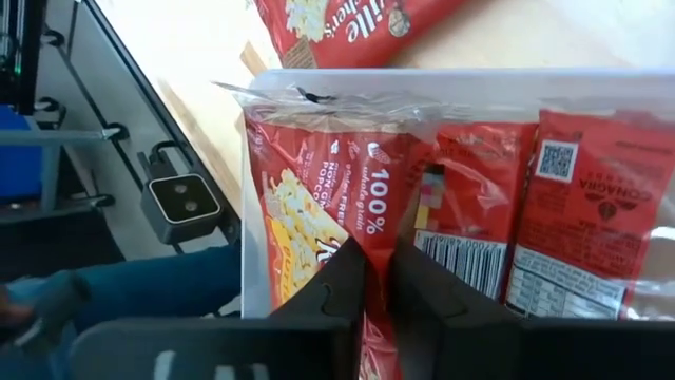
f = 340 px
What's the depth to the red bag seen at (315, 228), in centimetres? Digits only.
11.1
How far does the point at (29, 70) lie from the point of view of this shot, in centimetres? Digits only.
52.9
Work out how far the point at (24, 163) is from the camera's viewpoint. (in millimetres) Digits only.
2034
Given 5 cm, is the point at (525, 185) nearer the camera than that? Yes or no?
no
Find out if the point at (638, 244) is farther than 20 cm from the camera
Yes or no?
no
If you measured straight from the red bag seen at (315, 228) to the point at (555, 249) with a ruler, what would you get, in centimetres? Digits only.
8.3
